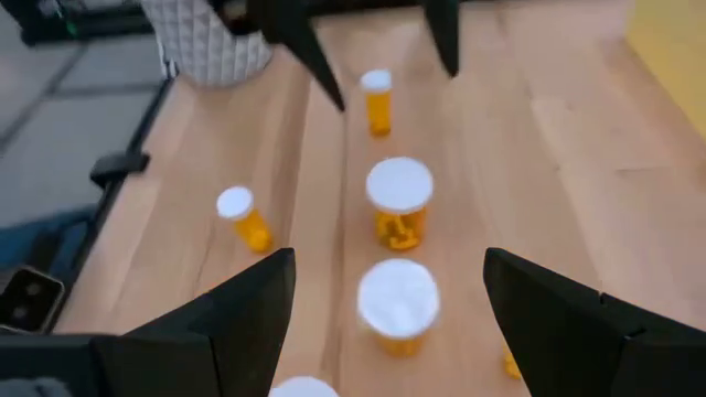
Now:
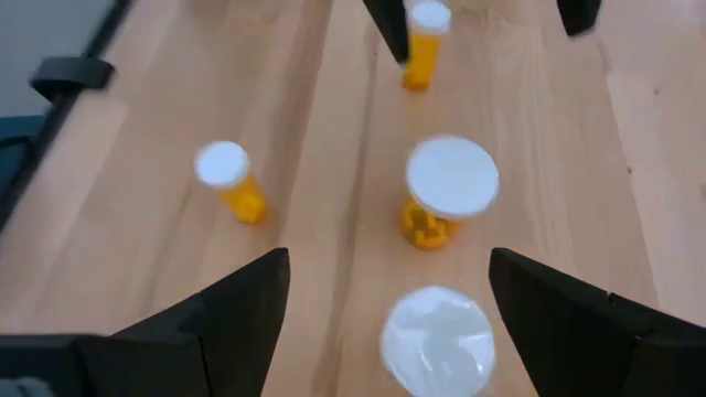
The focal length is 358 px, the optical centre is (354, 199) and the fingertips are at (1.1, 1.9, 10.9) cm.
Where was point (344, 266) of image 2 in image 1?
[337, 273]
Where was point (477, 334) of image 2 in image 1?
[420, 283]
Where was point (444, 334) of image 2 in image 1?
[398, 286]
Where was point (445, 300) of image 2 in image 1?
[398, 265]
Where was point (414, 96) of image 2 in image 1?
[379, 139]
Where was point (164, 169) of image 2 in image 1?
[192, 221]
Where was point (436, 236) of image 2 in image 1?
[407, 239]
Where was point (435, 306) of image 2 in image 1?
[392, 269]
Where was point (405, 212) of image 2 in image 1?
[380, 224]
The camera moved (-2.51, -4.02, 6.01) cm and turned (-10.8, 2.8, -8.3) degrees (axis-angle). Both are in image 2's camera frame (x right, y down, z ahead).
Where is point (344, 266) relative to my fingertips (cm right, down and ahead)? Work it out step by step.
Match in image 1: (337, 273)
Lens distortion: small
With the camera's turn undone = (337, 273) rotated by (10.8, -2.8, 8.3) degrees = (314, 200)
Shift in y = 200 - 266 = -66 px
Pixels from centre = 200 - 199 = 1 px
Depth = (focal length * move down - pixels from centre * move ahead) / shift = (358 * (-4.02) - 1 * 6.01) / (-66) = (-1439.16 - 6.01) / (-66) = -1445.17 / (-66) = 21.9 cm
Right of the camera = (x - centre x) * depth / focal length = (344 - 354) * 21.9 / 358 = -0.6 cm
Down from the camera = (y - centre y) * depth / focal length = (266 - 199) * 21.9 / 358 = 4.1 cm
From the fingertips = (right, down, depth) - fingertips = (-0.6, 4.1, 21.9) - (1.1, 1.9, 10.9) = (-1.7, 2.2, 11.0) cm
Between the fingers? no
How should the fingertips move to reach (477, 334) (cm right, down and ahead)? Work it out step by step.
Match in image 1: (420, 283)
Lens distortion: small
With the camera's turn undone = (420, 283) rotated by (10.8, -2.8, 8.3) degrees = (393, 221)
Shift in y = 221 - 334 = -113 px
Pixels from centre = 221 - 199 = 22 px
Depth = (focal length * move down - pixels from centre * move ahead) / shift = (358 * (-4.02) - 22 * 6.01) / (-113) = (-1439.16 - 132.22) / (-113) = -1571.38 / (-113) = 13.9 cm
Right of the camera = (x - centre x) * depth / focal length = (477 - 354) * 13.9 / 358 = 4.8 cm
Down from the camera = (y - centre y) * depth / focal length = (334 - 199) * 13.9 / 358 = 5.2 cm
From the fingertips = (right, down, depth) - fingertips = (4.8, 5.2, 13.9) - (1.1, 1.9, 10.9) = (3.7, 3.3, 3.0) cm
Between the fingers? no
